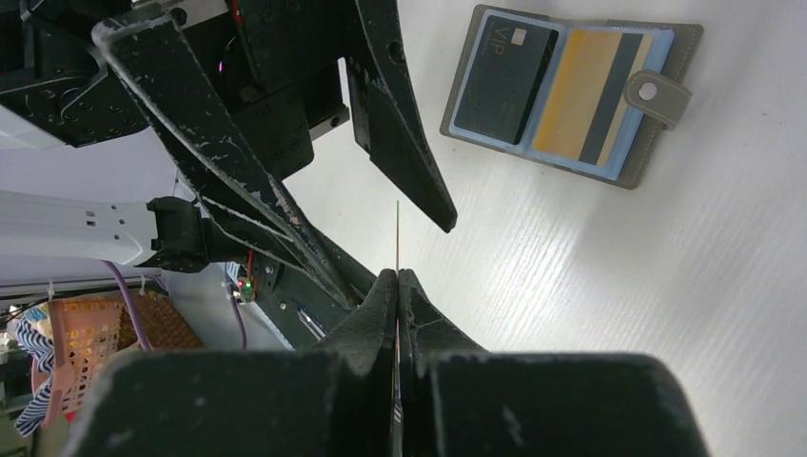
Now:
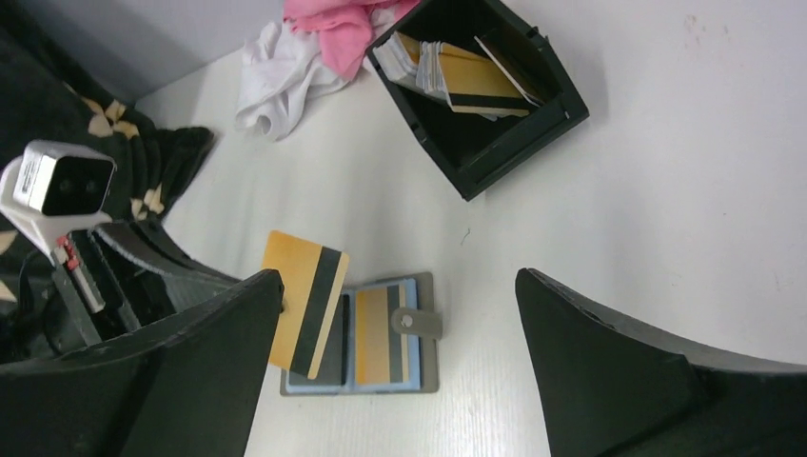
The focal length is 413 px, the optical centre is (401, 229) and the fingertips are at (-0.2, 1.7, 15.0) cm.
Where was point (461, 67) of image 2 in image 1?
out of view
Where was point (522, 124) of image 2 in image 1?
out of view
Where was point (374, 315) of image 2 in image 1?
[586, 71]
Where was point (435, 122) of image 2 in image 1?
out of view
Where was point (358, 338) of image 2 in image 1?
[553, 95]
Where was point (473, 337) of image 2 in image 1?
[728, 146]
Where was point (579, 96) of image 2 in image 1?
out of view
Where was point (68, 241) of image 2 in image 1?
out of view
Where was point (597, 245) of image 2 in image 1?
out of view
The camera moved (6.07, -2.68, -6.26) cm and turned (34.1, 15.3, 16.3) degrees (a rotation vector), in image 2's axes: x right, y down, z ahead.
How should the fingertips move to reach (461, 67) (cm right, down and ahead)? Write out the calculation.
In image 1: out of view, so can't triangulate
Estimated depth ≈ 35.9 cm
Right of the camera = (x - centre x) × depth / focal length = (461 - 401) × 35.9 / 413 = 5.2 cm
Down from the camera = (y - centre y) × depth / focal length = (67 - 229) × 35.9 / 413 = -14.1 cm
Offset = (right, down, depth) - fingertips = (5.2, -14.1, 35.9) - (-0.2, 1.7, 15.0) = (5.4, -15.8, 20.9) cm
Between the fingers? no
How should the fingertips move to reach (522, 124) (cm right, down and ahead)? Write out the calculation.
In image 1: out of view, so can't triangulate
Estimated depth ≈ 32.8 cm
Right of the camera = (x - centre x) × depth / focal length = (522 - 401) × 32.8 / 413 = 9.6 cm
Down from the camera = (y - centre y) × depth / focal length = (124 - 229) × 32.8 / 413 = -8.3 cm
Offset = (right, down, depth) - fingertips = (9.6, -8.3, 32.8) - (-0.2, 1.7, 15.0) = (9.8, -10.0, 17.8) cm
Between the fingers? no
